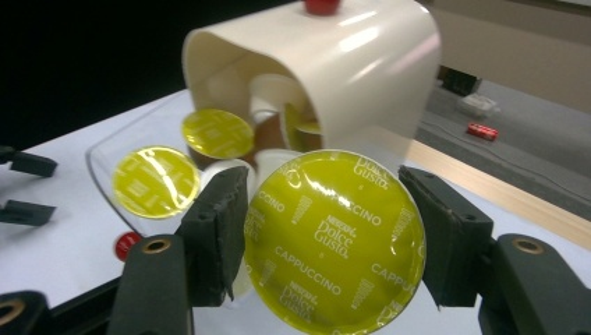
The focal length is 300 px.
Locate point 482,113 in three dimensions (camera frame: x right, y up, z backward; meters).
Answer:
(1.054, 0.305, -1.678)

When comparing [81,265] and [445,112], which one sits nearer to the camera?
[81,265]

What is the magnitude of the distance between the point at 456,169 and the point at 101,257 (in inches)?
17.66

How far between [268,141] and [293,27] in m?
0.074

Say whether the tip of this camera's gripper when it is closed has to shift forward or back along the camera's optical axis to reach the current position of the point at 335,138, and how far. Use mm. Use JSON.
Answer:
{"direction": "forward", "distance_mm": 50}

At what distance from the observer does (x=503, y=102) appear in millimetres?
1833

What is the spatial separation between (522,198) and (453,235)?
0.418 m

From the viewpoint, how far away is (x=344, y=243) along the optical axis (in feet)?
0.265

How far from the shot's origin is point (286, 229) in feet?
0.279

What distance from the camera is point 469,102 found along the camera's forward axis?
67.18 inches

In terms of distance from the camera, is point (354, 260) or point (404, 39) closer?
point (354, 260)

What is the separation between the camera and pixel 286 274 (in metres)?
0.084

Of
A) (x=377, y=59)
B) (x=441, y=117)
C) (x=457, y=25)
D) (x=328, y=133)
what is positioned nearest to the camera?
(x=328, y=133)

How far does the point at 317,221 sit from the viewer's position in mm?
83

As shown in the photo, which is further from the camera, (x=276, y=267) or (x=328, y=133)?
(x=328, y=133)

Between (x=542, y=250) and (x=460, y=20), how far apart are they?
1.709 meters

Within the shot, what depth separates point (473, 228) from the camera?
0.069m

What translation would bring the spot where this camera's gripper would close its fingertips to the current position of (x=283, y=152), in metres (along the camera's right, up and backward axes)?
(-0.015, 0.018, -0.072)

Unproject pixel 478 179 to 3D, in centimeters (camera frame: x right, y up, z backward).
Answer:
(25.5, -1.5, -41.6)

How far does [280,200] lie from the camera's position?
0.284 feet

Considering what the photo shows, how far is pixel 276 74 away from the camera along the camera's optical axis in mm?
248

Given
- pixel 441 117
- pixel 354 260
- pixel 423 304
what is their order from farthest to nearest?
1. pixel 441 117
2. pixel 423 304
3. pixel 354 260

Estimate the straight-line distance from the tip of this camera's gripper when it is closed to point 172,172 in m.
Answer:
0.100

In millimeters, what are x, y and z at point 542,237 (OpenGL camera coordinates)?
(275, -77, -332)

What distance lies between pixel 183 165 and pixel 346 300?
5.14 inches

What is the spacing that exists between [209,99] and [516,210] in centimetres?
38.9

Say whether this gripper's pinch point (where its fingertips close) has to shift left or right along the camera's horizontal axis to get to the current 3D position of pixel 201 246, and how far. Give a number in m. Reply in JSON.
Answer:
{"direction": "left", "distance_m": 0.031}
